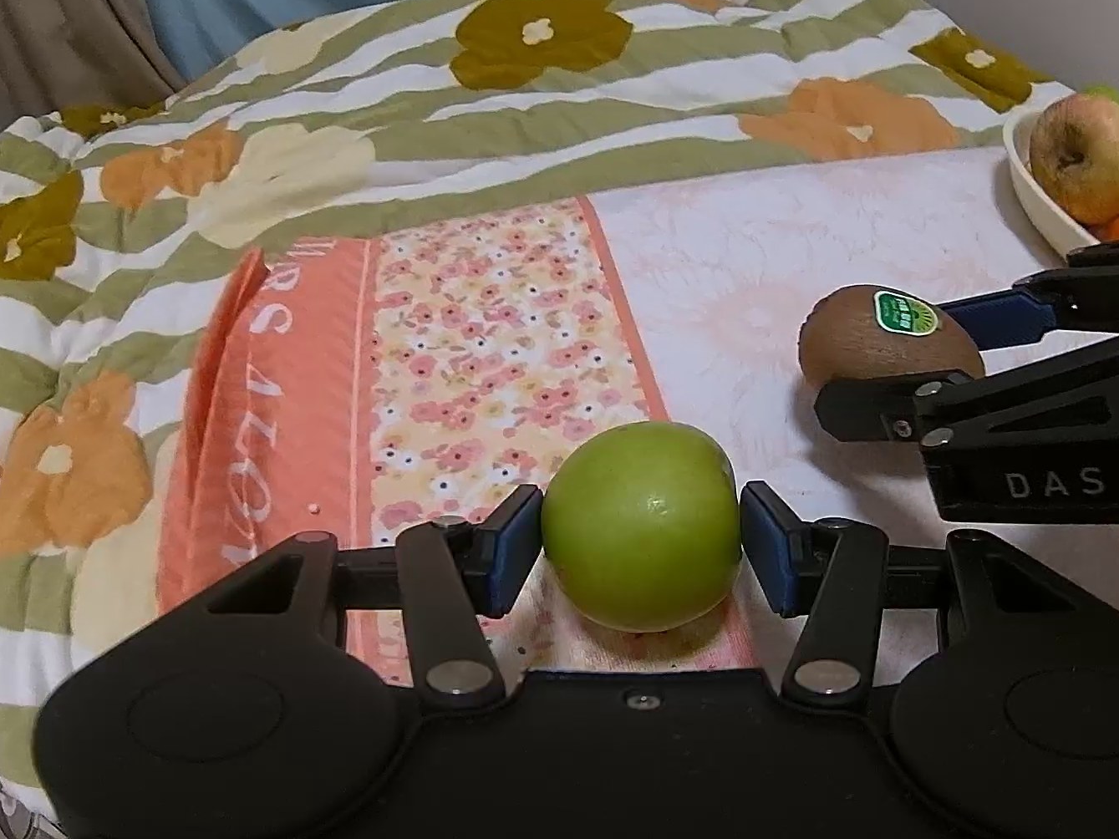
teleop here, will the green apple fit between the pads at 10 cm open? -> Yes.
